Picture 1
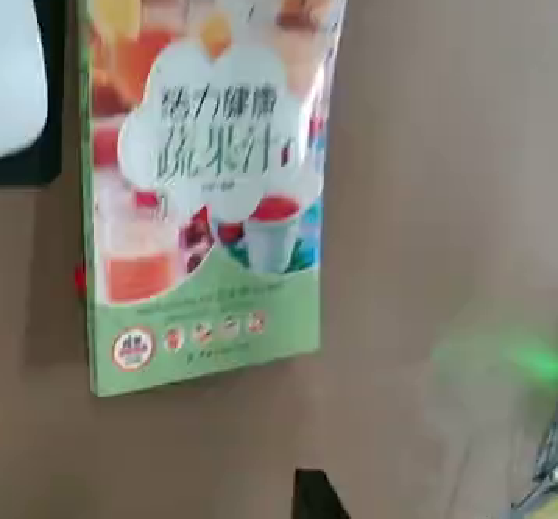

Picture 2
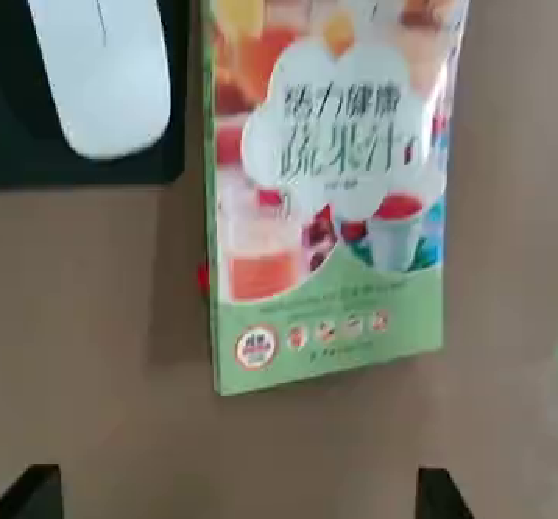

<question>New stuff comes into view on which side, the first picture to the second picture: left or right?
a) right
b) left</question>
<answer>b</answer>
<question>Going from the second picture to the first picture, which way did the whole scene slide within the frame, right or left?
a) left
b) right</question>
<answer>a</answer>
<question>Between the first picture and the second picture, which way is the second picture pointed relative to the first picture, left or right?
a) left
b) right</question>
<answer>a</answer>
